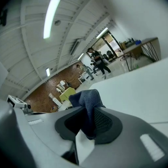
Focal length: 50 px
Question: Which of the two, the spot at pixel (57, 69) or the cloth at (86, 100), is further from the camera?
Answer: the spot at pixel (57, 69)

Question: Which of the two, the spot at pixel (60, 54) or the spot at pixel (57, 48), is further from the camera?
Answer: the spot at pixel (60, 54)

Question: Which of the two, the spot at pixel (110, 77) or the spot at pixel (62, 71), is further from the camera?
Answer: the spot at pixel (62, 71)

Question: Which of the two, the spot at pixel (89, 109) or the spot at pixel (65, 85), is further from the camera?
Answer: the spot at pixel (65, 85)

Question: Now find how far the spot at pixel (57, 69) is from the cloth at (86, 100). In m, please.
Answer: approximately 5.11 m

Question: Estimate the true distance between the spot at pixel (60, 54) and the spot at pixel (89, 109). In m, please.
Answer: approximately 3.62 m

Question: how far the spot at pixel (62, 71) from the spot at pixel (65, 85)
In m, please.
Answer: approximately 1.52 m

